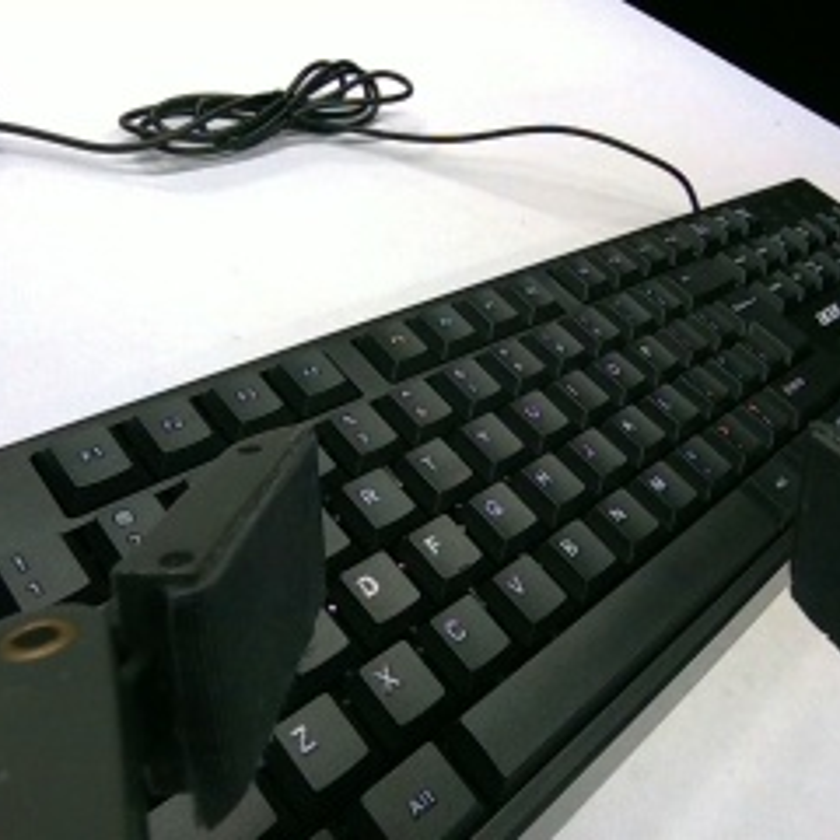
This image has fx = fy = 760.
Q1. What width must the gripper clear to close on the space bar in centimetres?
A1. 1.6 cm.

